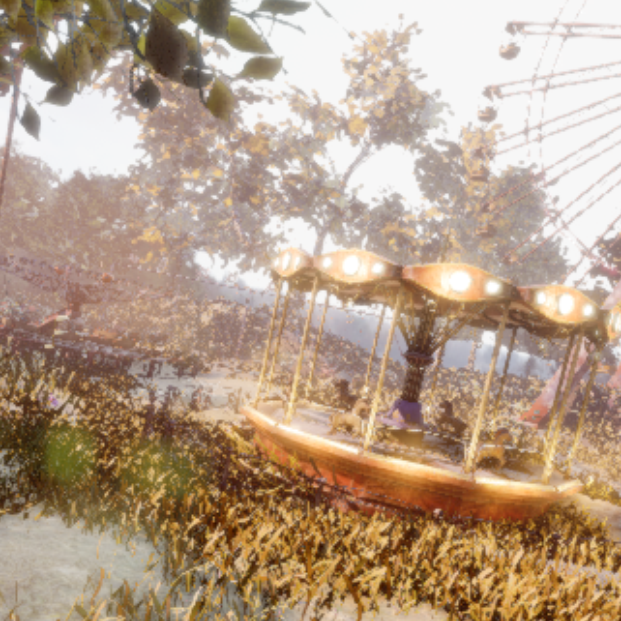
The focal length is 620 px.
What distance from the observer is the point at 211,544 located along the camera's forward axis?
16.6ft

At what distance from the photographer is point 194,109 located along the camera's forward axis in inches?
2150

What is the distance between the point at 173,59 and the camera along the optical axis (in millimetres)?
1908

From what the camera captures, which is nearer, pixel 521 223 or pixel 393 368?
pixel 393 368

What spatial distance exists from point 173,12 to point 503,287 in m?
9.75

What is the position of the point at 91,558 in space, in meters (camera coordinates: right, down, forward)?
(-1.80, 2.04, 4.71)

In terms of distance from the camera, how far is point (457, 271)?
38.2 feet

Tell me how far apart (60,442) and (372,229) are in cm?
6050

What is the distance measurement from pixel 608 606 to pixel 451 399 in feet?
138

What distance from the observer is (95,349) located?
86.2 ft

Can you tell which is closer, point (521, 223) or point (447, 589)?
point (447, 589)

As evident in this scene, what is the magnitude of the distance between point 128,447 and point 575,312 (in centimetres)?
969

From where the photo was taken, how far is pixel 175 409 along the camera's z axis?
62.5 feet

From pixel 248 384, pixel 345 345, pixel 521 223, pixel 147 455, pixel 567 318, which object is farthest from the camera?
pixel 521 223

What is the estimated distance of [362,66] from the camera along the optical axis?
69.5 meters

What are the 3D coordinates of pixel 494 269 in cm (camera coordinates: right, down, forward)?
(2289, -453, 8358)

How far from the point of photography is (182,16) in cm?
281

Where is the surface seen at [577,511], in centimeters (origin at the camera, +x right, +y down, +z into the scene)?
(581, 453, 1402)

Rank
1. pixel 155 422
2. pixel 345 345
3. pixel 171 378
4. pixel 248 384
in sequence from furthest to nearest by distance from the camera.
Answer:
pixel 345 345 → pixel 248 384 → pixel 171 378 → pixel 155 422

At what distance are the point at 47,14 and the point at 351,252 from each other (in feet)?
35.2

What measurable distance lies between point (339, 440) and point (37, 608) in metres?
9.85

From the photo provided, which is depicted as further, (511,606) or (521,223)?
(521,223)

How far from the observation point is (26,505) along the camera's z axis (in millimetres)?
5358
